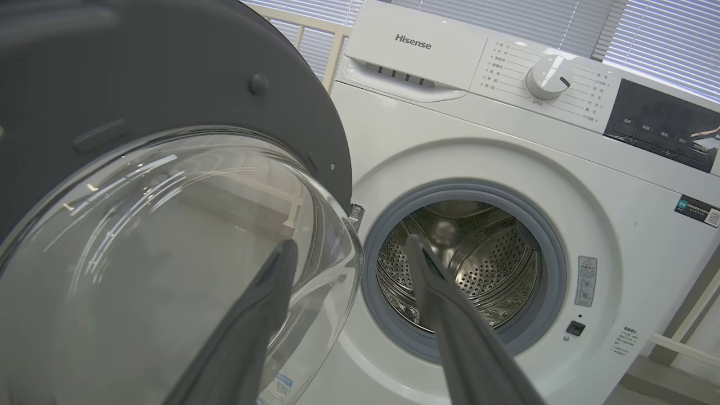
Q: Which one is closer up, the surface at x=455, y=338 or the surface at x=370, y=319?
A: the surface at x=455, y=338
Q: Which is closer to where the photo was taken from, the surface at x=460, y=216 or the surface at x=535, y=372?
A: the surface at x=535, y=372
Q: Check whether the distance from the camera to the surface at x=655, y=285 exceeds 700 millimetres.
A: no
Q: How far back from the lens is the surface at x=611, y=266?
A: 377 millimetres
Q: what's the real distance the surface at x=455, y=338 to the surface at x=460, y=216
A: 635 millimetres
